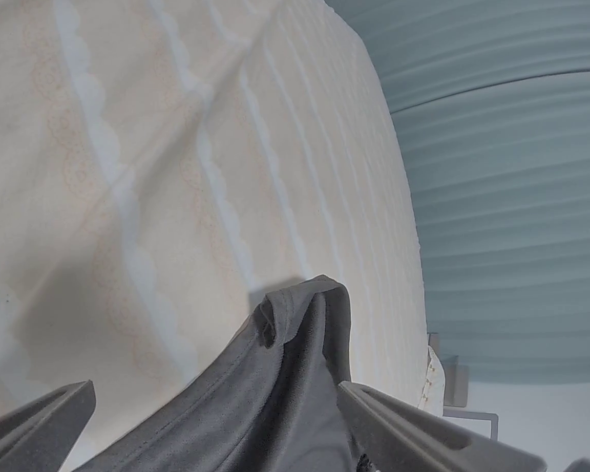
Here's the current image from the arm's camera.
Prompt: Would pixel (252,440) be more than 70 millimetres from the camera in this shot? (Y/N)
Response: Y.

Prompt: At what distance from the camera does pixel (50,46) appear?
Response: ~82 millimetres.

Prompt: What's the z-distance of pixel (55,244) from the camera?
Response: ~82 millimetres.

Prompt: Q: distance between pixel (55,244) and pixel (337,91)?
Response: ~495 millimetres.

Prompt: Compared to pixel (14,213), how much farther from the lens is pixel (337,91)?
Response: ~393 millimetres.

